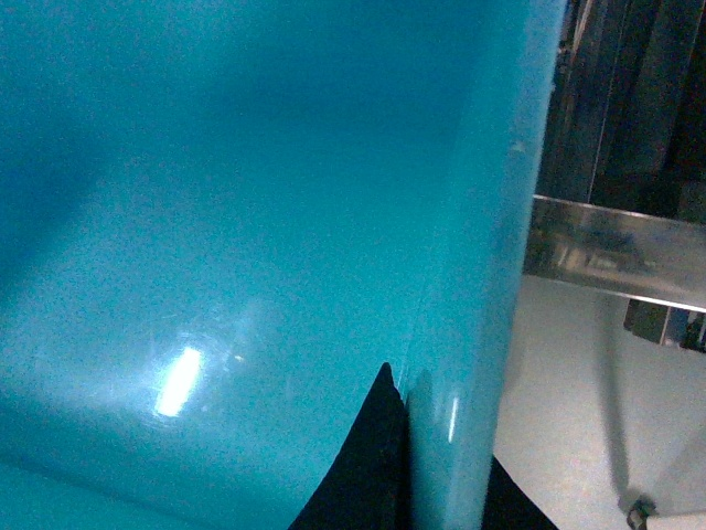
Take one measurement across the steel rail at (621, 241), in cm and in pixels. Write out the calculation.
Physical size ≈ 3.7 cm
Edge pixels: (613, 291), (627, 212)
Size in the image = √((627 − 613)² + (291 − 212)²) = 80 px
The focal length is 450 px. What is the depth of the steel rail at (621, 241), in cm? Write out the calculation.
Depth = focal length × physical size ÷ size in the image = 450 × 3.7 ÷ 80 = 20.8 cm
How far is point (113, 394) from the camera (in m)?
0.176
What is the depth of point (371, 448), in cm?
7.3
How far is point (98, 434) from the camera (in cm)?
17.7
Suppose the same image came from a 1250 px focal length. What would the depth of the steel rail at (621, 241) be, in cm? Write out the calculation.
Depth = focal length × physical size ÷ size in the image = 1250 × 3.7 ÷ 80 = 57.8 cm
